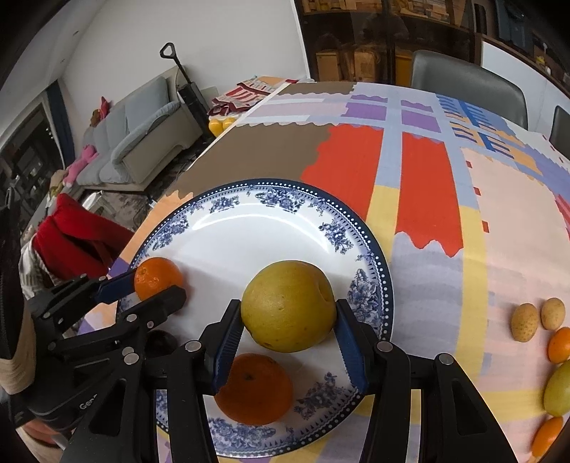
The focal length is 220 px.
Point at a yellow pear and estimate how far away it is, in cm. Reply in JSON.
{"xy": [289, 306], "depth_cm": 9.3}
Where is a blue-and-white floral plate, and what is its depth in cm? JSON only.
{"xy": [249, 228], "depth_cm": 17.8}
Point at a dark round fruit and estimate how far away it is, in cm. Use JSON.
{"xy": [160, 344], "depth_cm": 11.8}
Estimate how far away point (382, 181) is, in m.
0.188
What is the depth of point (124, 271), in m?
0.186
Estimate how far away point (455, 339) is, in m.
0.102
